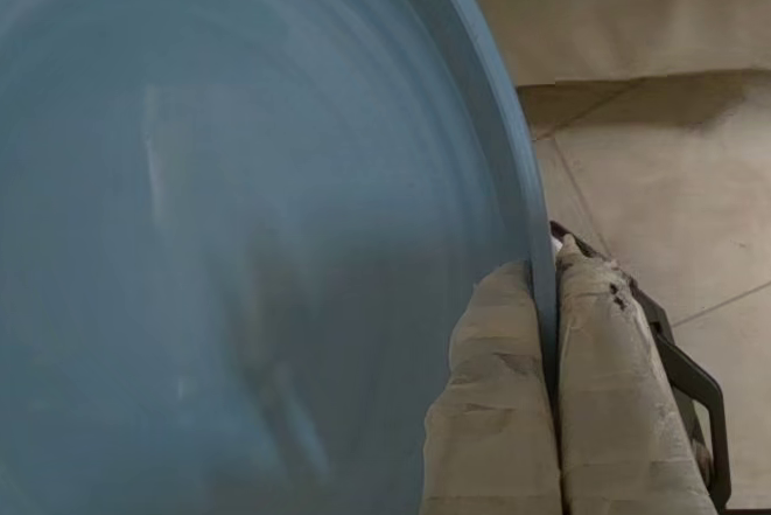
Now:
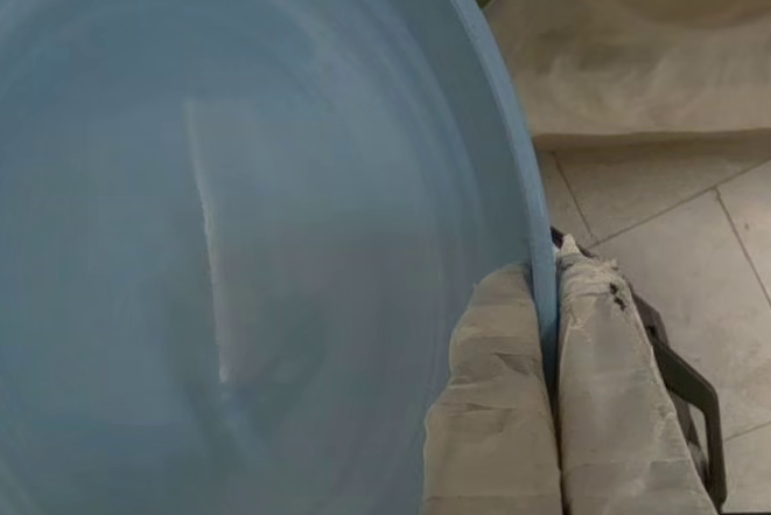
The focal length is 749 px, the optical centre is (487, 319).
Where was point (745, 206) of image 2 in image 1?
[578, 150]
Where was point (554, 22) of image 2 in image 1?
out of view
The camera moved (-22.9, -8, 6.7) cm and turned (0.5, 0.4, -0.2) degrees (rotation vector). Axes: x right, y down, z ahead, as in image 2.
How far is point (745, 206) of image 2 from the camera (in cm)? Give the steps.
In image 1: (578, 150)
Lens distortion: small
With the camera's turn undone = (578, 150) rotated by (-0.5, -0.4, 0.2) degrees = (573, 157)
Shift in x = 573 - 745 = -172 px
Pixels from centre = 573 - 487 = 86 px
Depth = (focal length * move right - pixels from centre * move ahead) / shift = (749 * (-22.9) - 86 * 6.7) / (-172) = (-17152.1 - 576.2) / (-172) = -17728.3 / (-172) = 103.1 cm
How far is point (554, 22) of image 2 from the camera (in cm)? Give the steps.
In image 1: out of view, so can't triangulate
Depth ≈ 60.2 cm
